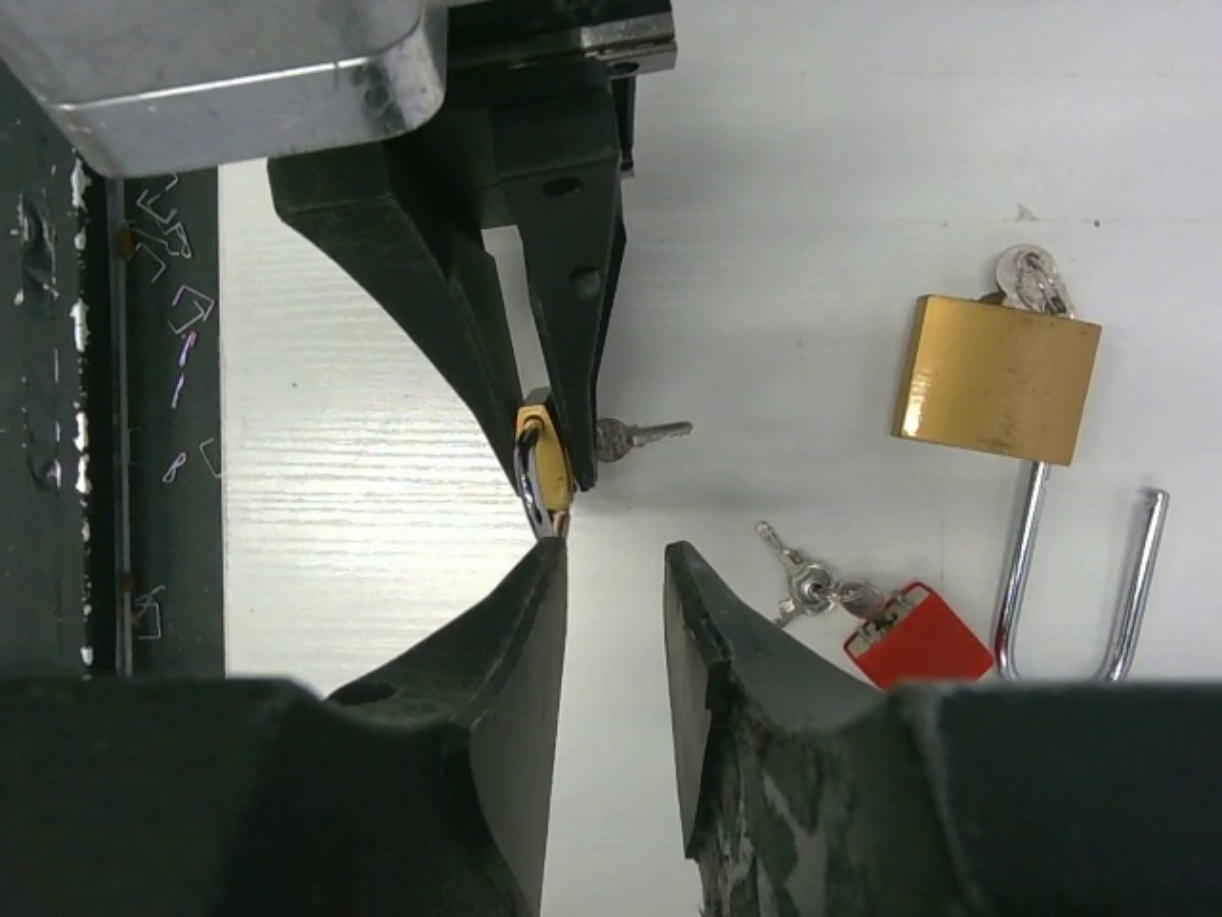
Measured across, the brass padlock at pixel (995, 381) comes to 6 centimetres.
The distance between the camera and the brass padlock at pixel (995, 381) comes out to 23 centimetres.
The segment joining the brass padlock at pixel (995, 381) and the key at pixel (617, 438) has a length of 12 centimetres.
